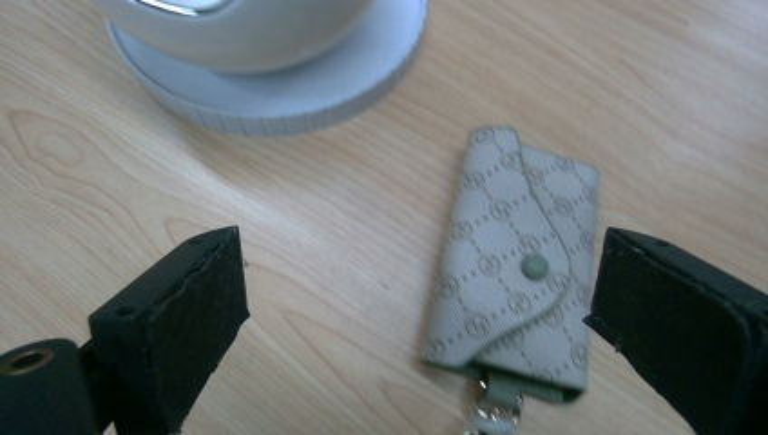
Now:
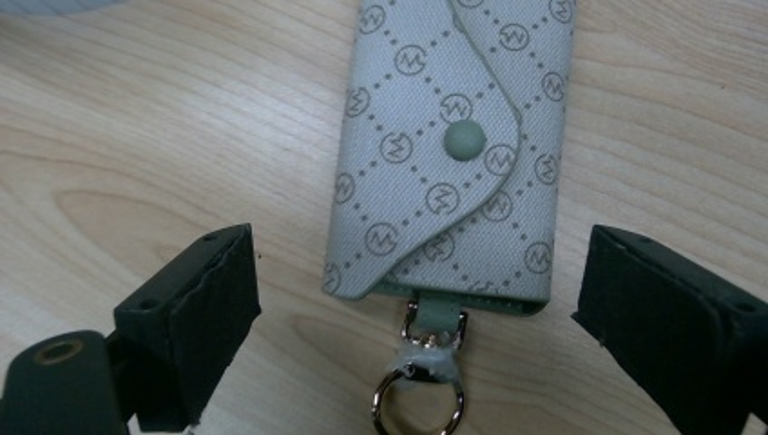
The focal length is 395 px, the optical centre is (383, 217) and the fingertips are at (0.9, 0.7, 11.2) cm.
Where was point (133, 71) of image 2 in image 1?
[290, 180]
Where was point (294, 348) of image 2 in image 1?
[381, 409]
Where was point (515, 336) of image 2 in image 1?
[553, 422]
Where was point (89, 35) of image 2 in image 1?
[263, 152]
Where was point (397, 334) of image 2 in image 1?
[464, 408]
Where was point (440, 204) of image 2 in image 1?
[517, 307]
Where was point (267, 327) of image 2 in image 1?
[361, 388]
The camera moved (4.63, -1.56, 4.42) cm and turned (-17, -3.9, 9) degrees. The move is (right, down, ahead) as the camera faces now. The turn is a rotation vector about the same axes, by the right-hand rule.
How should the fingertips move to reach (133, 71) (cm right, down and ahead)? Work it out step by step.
In image 1: (290, 180)
Lens distortion: small
Without the rotation = (290, 180) rotated by (17, 3.9, -9) degrees = (298, 71)
Disparity in x = 298 - 133 = 165 px
Pixels from centre = 298 - 383 = -85 px
Depth = (focal length × move right - pixels from centre × move ahead) / disparity = (395 × 4.63 - (-85) × 4.42) / 165 = (1828.85 - (-375.7)) / 165 = 2204.55 / 165 = 13.4 cm
Right of the camera = (x - centre x) × depth / focal length = (133 - 383) × 13.4 / 395 = -8.5 cm
Down from the camera = (y - centre y) × depth / focal length = (71 - 217) × 13.4 / 395 = -5.0 cm
Offset = (right, down, depth) - fingertips = (-8.5, -5.0, 13.4) - (0.9, 0.7, 11.2) = (-9.4, -5.7, 2.2) cm
Between the fingers? no
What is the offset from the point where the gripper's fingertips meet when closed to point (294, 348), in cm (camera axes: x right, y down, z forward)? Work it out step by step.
In image 1: (381, 409)
Lens distortion: small
Without the rotation = (381, 409) rotated by (17, 3.9, -9) degrees = (426, 276)
Disparity in x = 426 - 294 = 132 px
Pixels from centre = 426 - 383 = 43 px
Depth = (focal length × move right - pixels from centre × move ahead) / disparity = (395 × 4.63 - 43 × 4.42) / 132 = (1828.85 - 190.06) / 132 = 1638.79 / 132 = 12.4 cm
Right of the camera = (x - centre x) × depth / focal length = (294 - 383) × 12.4 / 395 = -2.8 cm
Down from the camera = (y - centre y) × depth / focal length = (348 - 217) × 12.4 / 395 = 4.1 cm
Offset = (right, down, depth) - fingertips = (-2.8, 4.1, 12.4) - (0.9, 0.7, 11.2) = (-3.7, 3.4, 1.2) cm
Between the fingers? no
